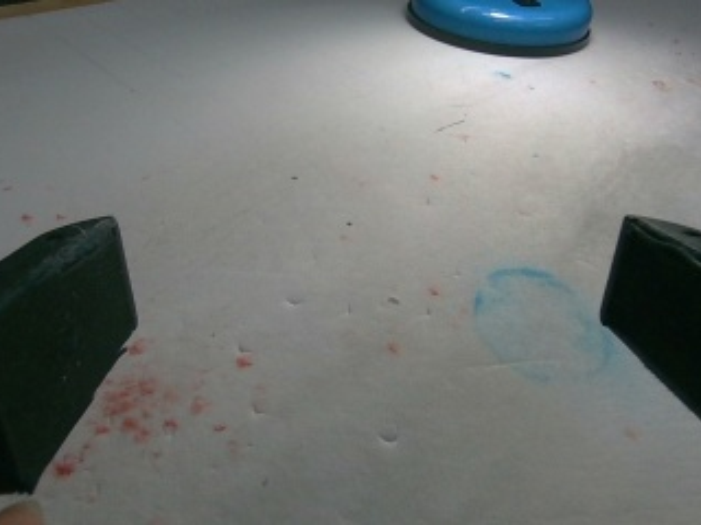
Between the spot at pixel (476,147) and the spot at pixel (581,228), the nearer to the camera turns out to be the spot at pixel (581,228).
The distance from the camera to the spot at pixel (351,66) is 30.7 cm.
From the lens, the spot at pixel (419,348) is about 15.2 cm away.
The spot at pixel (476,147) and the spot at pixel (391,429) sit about 16.3 cm from each other.
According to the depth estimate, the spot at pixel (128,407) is 13.0 cm from the camera.
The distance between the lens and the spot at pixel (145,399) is 13.2 cm.
